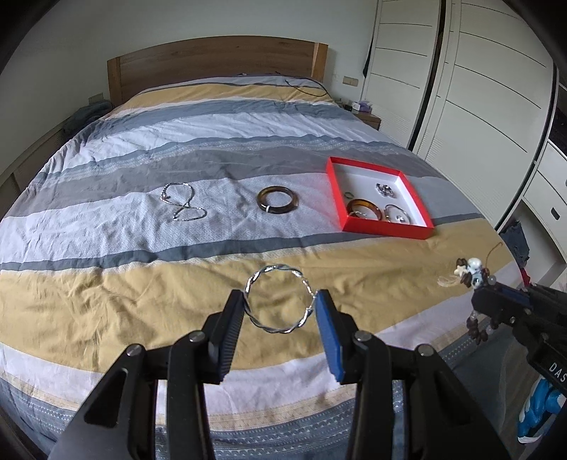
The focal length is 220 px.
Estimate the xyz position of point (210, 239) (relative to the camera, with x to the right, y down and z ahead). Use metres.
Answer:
(-0.107, 0.002, 0.321)

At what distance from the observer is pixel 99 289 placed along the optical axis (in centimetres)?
23.1

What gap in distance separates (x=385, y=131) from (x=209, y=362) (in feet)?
6.727

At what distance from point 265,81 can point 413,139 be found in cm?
118.3

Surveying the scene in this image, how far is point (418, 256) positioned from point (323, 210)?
202 millimetres

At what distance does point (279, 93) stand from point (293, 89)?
127mm

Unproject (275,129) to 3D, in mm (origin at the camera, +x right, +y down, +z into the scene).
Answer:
(-17, -386, 703)

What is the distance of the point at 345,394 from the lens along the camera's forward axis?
7.27 inches

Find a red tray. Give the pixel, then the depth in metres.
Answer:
(386,232), 0.367 metres

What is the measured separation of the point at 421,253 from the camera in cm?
34.9

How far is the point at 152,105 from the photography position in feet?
3.186

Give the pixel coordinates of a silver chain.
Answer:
(183, 202)

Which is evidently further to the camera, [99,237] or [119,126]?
[119,126]

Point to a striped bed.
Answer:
(149, 283)

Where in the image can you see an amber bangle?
[364,209]

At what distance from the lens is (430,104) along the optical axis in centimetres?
106.7

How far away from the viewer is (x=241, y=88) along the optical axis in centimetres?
115.3

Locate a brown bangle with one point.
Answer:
(277, 200)

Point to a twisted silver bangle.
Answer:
(279, 299)

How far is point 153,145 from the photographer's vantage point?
0.571 m

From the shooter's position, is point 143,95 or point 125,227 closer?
point 125,227

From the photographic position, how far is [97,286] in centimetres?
23.5

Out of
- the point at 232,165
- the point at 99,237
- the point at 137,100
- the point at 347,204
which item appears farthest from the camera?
the point at 137,100
